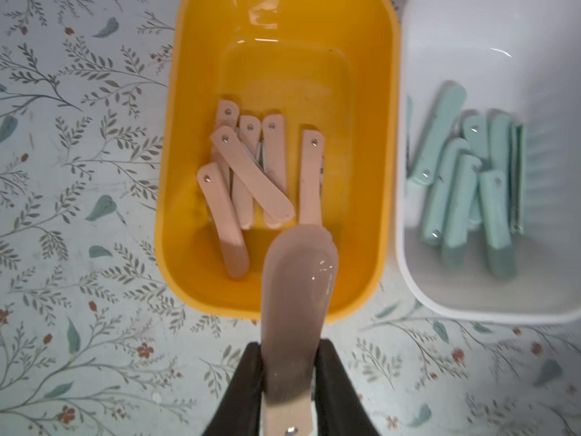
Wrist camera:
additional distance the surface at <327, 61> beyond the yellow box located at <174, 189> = 2.0 inches
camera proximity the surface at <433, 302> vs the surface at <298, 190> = the surface at <433, 302>
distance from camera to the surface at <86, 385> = 9.4 inches
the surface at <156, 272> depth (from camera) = 9.4 inches
